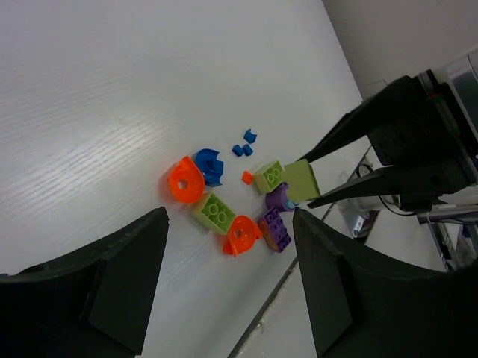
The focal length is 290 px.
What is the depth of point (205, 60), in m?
0.42
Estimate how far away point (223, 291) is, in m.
0.37
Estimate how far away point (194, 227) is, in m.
0.36
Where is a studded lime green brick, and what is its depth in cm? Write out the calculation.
Position in the image: (267, 178)
Endpoints: (264, 165), (275, 188)
Apparent span = √((275 - 264)² + (188 - 165)²) = 25 px
Physical span ≈ 3.8 cm
Depth = focal length · physical span / apparent span = 290 · 3.8 / 25 = 44.1 cm
